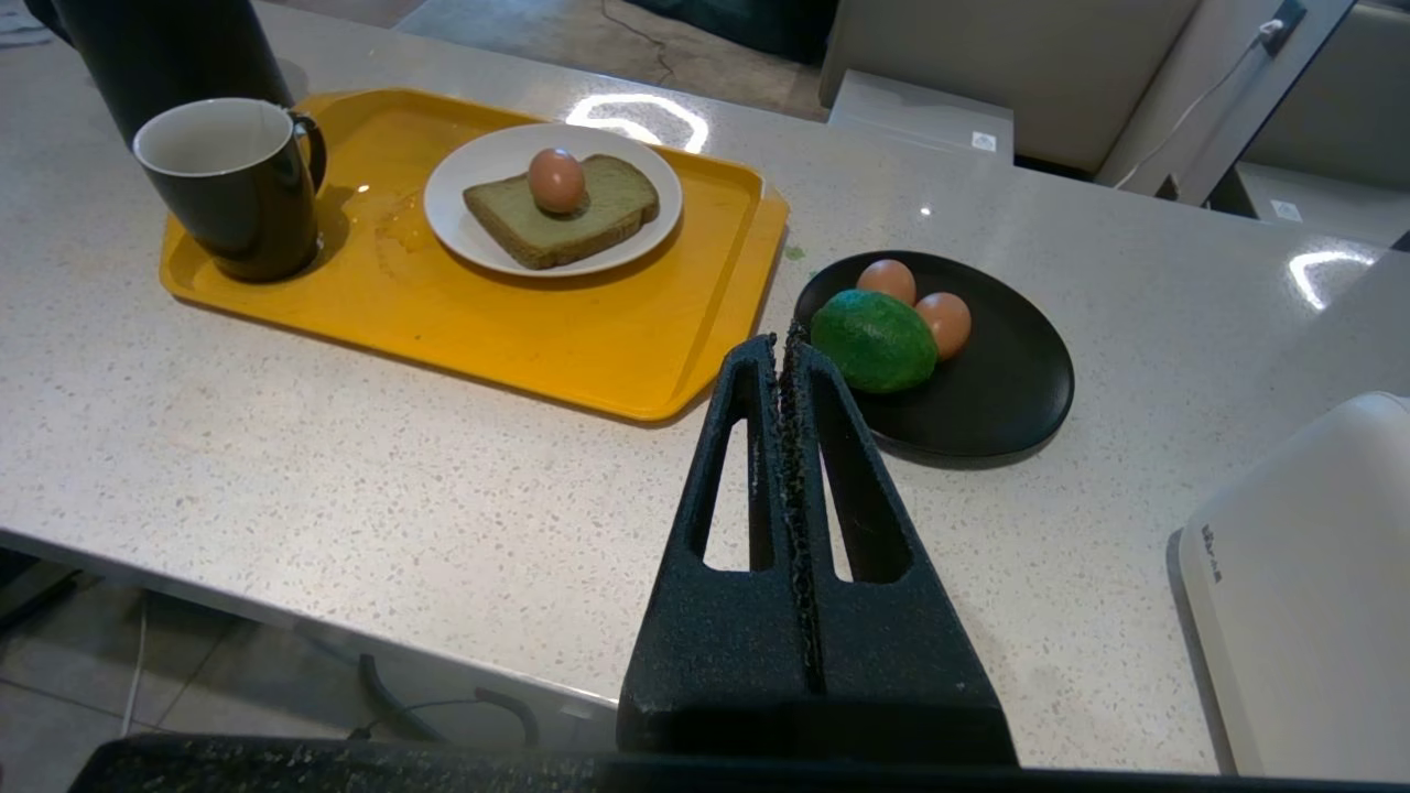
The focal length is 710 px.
Not the length, the width: how wide is the egg seen at (555,172) in centimeters? 4.3 cm
what depth is the yellow tray at
Use centimeters. 50.1 cm
Work out how far the plate seen at (491,158) is from the camera's viewpoint. Use centimeters. 59.6 cm
